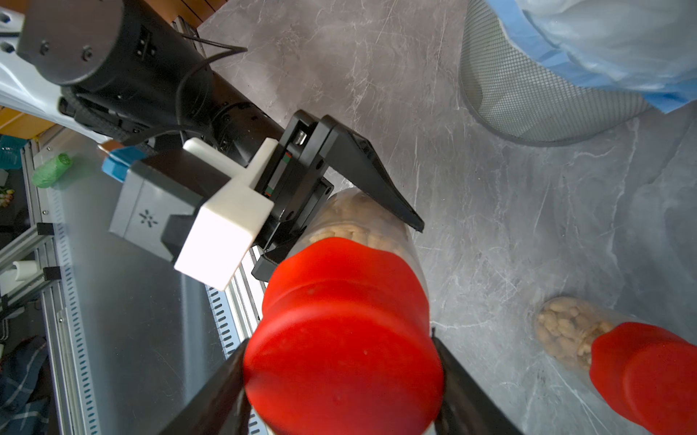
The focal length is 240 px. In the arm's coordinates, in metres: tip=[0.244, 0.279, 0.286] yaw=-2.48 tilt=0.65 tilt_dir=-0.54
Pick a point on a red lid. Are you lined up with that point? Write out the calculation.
Red lid: pixel (345, 370)
Where the gripper would land if lowered vertically: (342, 351)
Gap right in the image ≈ 0.008 m
Gap up in the image ≈ 0.007 m (measured parallel to the ground, though from here the point appears below the landing spot)
Image right, in the arm's axes = (cos(yaw), sin(yaw)) = (cos(-2.48), sin(-2.48)) = (-0.789, -0.614)
Image up, in the arm's axes = (-sin(yaw), cos(yaw)) = (0.614, -0.789)
Move = gap right · image right + gap up · image up = 0.008 · (-0.789, -0.614) + 0.007 · (0.614, -0.789) = (-0.002, -0.010) m
Target = tip + move = (0.244, 0.279) + (-0.002, -0.010) = (0.242, 0.269) m
Length of the move = √((-0.002)² + (-0.010)²) = 0.010 m
Lined up (within 0.02 m)? 0.010 < 0.02, so yes
